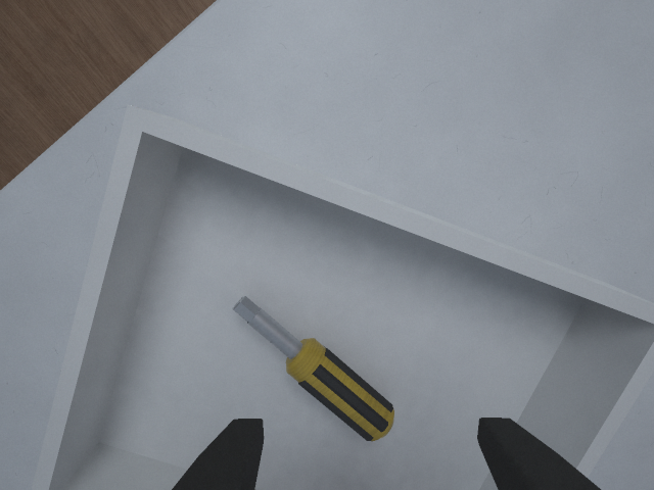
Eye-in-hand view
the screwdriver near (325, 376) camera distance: 17.7 cm
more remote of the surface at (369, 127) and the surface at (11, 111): the surface at (11, 111)
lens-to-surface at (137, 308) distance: 19.2 cm
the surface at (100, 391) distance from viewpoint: 18.4 cm
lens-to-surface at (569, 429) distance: 17.5 cm
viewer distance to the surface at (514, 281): 19.1 cm
